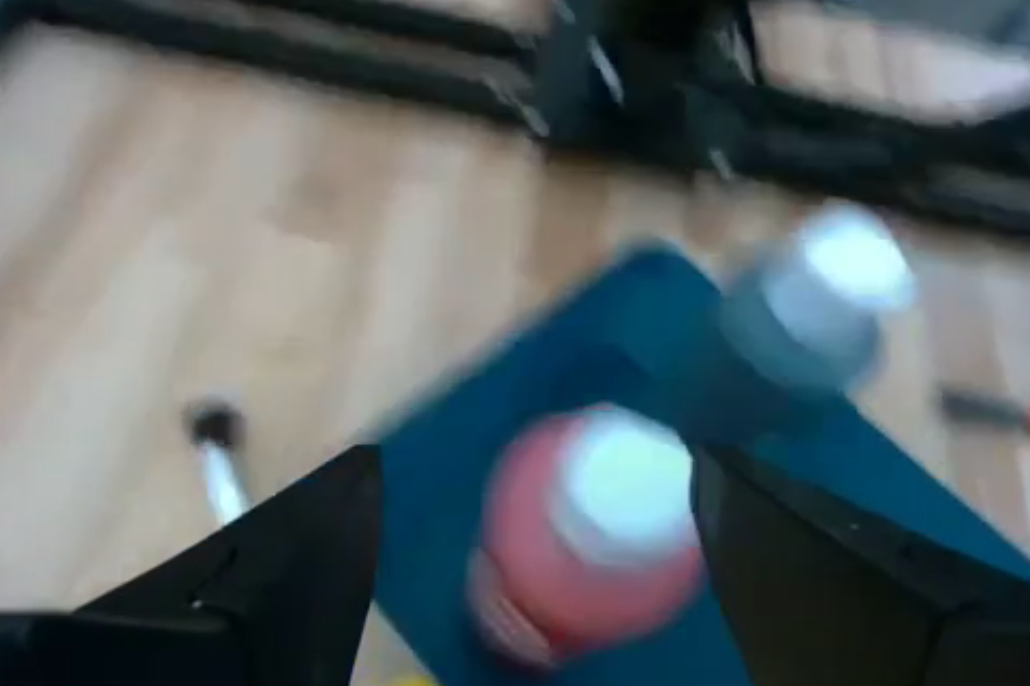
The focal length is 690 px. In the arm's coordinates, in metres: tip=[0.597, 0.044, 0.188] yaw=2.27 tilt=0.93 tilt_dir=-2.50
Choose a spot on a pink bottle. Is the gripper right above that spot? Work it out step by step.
Pink bottle: at (588, 533)
Going straight down, the gripper lands at: (508, 586)
Error right in the image ≈ 0.013 m
Error up in the image ≈ 0.003 m
Image right, in the arm's axes = (cos(yaw), sin(yaw)) = (cos(2.27), sin(2.27)) = (-0.644, 0.765)
Image up, in the arm's axes = (-sin(yaw), cos(yaw)) = (-0.765, -0.644)
Move = error right * image right + error up * image up = 0.013 * (-0.644, 0.765) + 0.003 * (-0.765, -0.644) = (-0.011, 0.008) m
New position = tip + move = (0.597, 0.044) + (-0.011, 0.008) = (0.586, 0.052) m
Length of the move = sqrt((-0.011)^2 + 0.008^2) = 0.014 m
Lined up (within 0.02 m)? 0.014 < 0.02, so yes
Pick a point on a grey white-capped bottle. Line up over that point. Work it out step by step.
Grey white-capped bottle: at (813, 317)
Going straight down, the gripper lands at: (508, 586)
Error right in the image ≈ 0.077 m
Error up in the image ≈ 0.062 m
Image right, in the arm's axes = (cos(yaw), sin(yaw)) = (cos(2.27), sin(2.27)) = (-0.644, 0.765)
Image up, in the arm's axes = (-sin(yaw), cos(yaw)) = (-0.765, -0.644)
Move = error right * image right + error up * image up = 0.077 * (-0.644, 0.765) + 0.062 * (-0.765, -0.644) = (-0.097, 0.019) m
New position = tip + move = (0.597, 0.044) + (-0.097, 0.019) = (0.500, 0.063) m
Length of the move = sqrt((-0.097)^2 + 0.019^2) = 0.099 m
Lined up already (within 0.02 m)? 0.099 >= 0.02, so no
